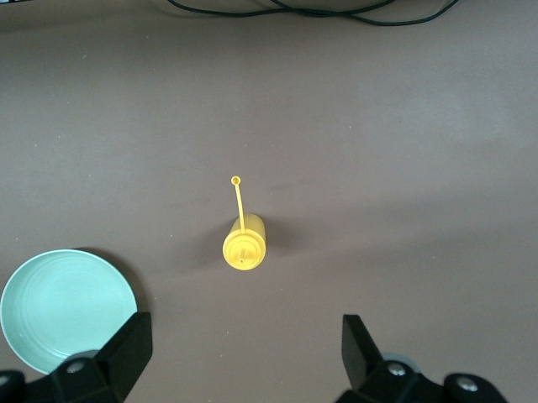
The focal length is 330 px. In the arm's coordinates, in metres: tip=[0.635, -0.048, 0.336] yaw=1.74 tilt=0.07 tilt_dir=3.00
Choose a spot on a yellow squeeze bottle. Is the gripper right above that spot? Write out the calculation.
Yellow squeeze bottle: at (244, 248)
Spot straight below the gripper: (256, 249)
Gap right in the image ≈ -0.013 m
Gap up in the image ≈ 0.002 m
Image right, in the arm's axes = (cos(yaw), sin(yaw)) = (cos(1.74), sin(1.74)) = (-0.168, 0.986)
Image up, in the arm's axes = (-sin(yaw), cos(yaw)) = (-0.986, -0.168)
Move = gap right × image right + gap up × image up = -0.013 × (-0.168, 0.986) + 0.002 × (-0.986, -0.168) = (0.000, -0.013) m
Target = tip + move = (0.635, -0.048) + (0.000, -0.013) = (0.635, -0.061) m
Length of the move = √(0.000² + (-0.013)²) = 0.013 m
Lined up (within 0.02 m)? 0.013 < 0.02, so yes
